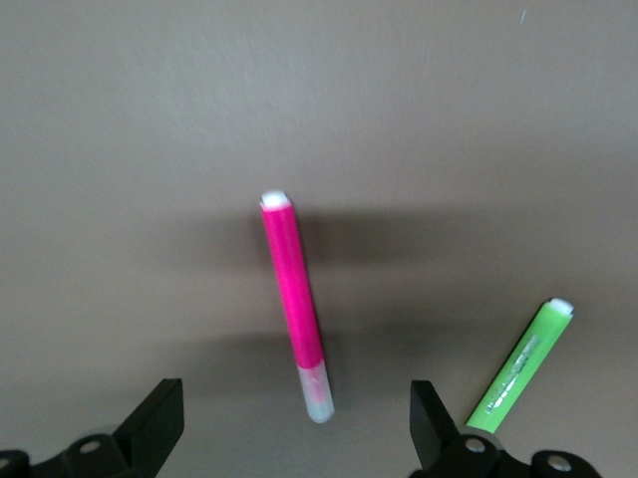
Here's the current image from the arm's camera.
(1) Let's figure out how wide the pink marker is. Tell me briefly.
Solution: A gripper closing on the pink marker needs an opening of about 1.6 centimeters.
